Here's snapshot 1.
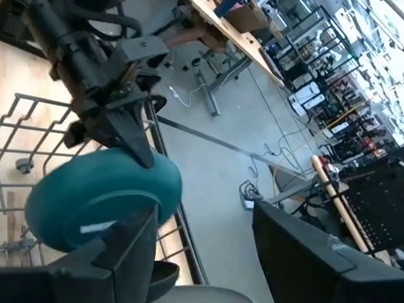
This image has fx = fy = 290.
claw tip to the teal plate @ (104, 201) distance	213 mm
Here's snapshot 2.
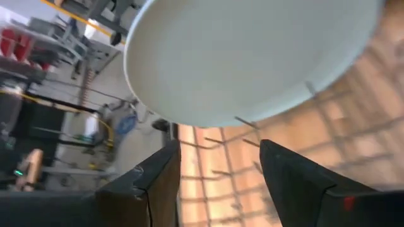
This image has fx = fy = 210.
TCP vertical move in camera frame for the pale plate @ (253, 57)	up
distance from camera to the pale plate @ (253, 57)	227 mm
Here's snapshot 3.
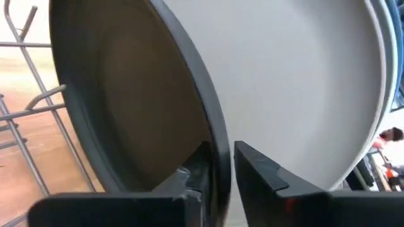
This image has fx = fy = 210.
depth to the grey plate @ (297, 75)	153 mm
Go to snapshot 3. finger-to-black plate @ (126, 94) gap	92 mm
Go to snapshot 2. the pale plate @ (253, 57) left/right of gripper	right
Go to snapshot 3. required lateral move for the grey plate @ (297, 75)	right
